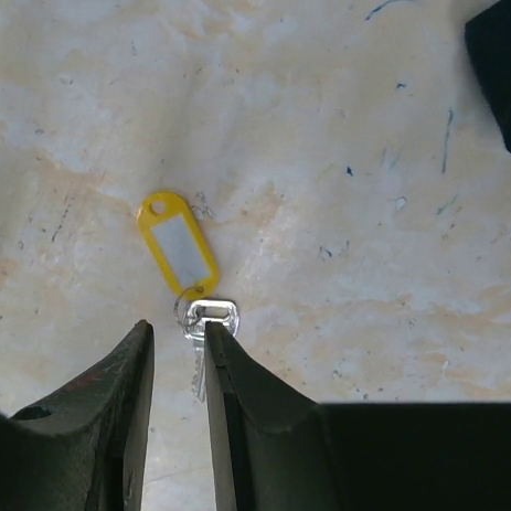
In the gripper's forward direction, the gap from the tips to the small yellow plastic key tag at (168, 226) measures 0.047 m.
